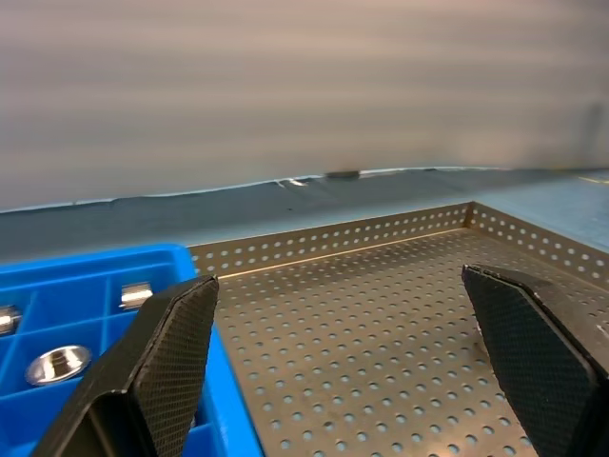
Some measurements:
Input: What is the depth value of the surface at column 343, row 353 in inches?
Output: 12.5 inches
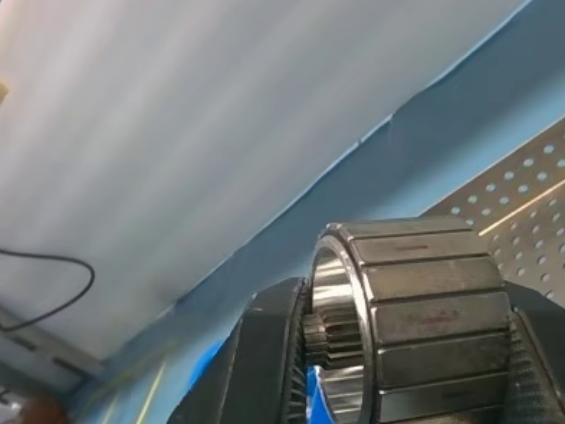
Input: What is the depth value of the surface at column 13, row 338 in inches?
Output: 39.5 inches
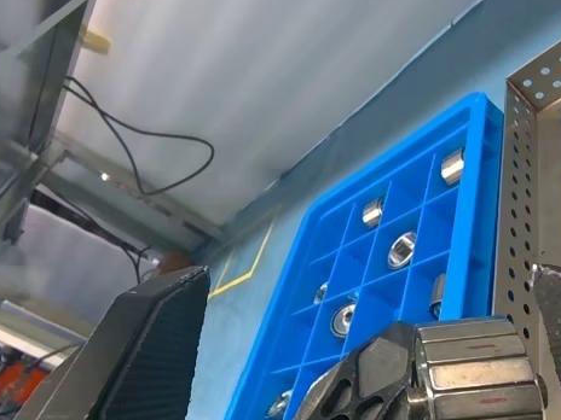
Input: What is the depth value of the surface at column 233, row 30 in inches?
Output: 29.3 inches
